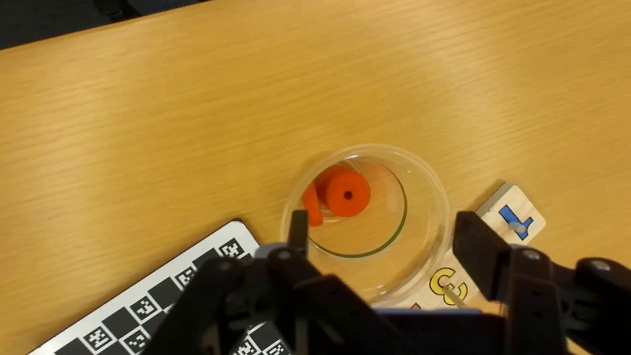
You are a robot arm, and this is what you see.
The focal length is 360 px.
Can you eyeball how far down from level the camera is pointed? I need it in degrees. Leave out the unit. 76
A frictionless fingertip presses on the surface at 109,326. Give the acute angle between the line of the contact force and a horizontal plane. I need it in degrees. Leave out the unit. 85
